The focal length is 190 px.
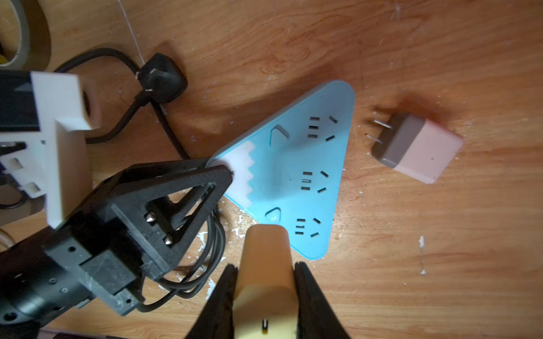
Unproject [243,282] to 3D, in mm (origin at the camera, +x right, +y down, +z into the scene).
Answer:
(-9, 44, 76)

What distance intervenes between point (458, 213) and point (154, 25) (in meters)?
0.337

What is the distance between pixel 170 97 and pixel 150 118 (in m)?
0.049

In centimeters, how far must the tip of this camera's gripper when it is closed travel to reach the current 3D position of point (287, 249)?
1.5

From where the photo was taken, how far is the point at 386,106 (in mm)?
165

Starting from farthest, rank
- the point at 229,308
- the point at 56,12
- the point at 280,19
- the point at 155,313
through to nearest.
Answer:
the point at 155,313 > the point at 56,12 > the point at 280,19 > the point at 229,308

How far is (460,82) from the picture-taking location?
0.150m

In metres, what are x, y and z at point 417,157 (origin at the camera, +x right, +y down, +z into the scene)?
(0.117, -0.006, 0.147)

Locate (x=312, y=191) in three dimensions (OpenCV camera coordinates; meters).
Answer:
(0.040, 0.021, 0.165)

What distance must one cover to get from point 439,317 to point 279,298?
24.6 centimetres

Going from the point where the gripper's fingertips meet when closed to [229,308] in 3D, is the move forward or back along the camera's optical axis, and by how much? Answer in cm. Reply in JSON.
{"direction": "back", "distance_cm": 2.2}

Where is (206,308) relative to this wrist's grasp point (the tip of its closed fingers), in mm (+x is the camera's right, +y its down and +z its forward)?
(-22, -3, -28)

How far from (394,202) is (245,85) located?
0.179 metres

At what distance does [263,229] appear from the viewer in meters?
0.108

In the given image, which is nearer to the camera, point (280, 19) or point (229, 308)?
point (229, 308)

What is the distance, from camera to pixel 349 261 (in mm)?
210

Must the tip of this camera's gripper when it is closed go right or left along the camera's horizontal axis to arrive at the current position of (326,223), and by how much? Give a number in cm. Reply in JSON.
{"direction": "right", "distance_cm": 5.4}

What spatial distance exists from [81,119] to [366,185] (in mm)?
228

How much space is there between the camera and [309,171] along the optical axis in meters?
0.161

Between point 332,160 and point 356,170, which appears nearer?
point 332,160

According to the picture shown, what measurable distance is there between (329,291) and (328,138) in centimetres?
17.7

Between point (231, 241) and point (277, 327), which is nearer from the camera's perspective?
point (277, 327)

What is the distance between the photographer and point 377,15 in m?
0.150

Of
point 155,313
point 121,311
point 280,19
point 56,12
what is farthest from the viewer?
point 155,313

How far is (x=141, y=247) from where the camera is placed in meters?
0.135

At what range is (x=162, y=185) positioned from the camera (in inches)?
5.47

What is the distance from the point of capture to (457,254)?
0.183 m
